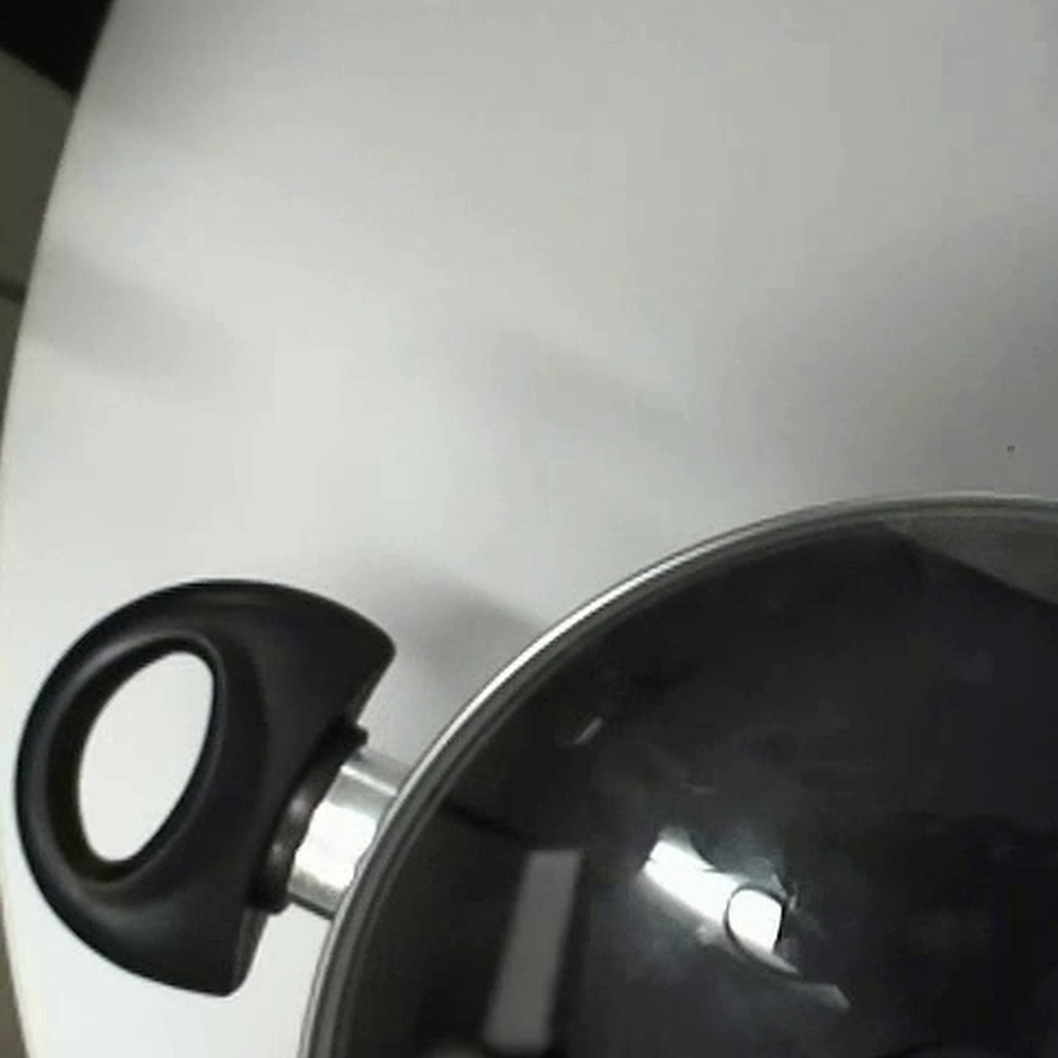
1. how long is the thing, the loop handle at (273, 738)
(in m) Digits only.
0.078
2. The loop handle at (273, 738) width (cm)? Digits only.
5.4
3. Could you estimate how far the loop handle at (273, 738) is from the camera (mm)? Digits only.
304
